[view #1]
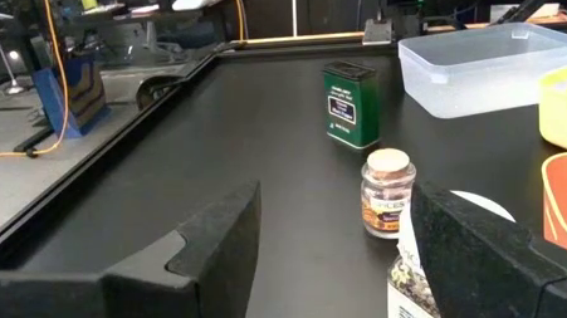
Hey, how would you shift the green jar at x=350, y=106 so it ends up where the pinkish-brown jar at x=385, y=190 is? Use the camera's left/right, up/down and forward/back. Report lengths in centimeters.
right: 0.5cm, down: 6.8cm, back: 13.2cm
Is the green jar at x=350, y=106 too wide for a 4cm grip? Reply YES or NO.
YES
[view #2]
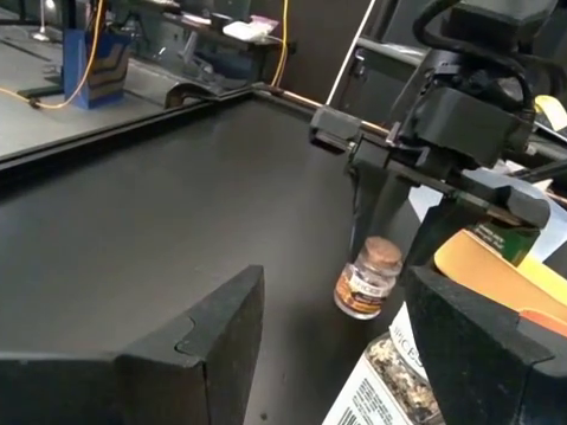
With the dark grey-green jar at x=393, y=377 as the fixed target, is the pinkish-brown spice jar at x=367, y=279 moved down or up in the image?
down
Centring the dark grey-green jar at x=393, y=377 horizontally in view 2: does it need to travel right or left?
left
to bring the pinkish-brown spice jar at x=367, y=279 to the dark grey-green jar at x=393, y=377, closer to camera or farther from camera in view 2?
closer
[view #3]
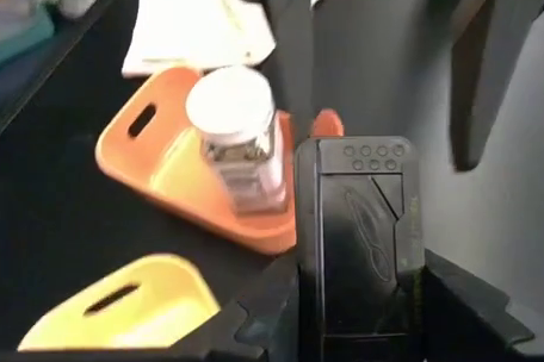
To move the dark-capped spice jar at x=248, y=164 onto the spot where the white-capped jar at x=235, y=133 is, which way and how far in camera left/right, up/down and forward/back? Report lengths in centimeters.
left: 0.3cm, up: 1.4cm, back: 2.6cm
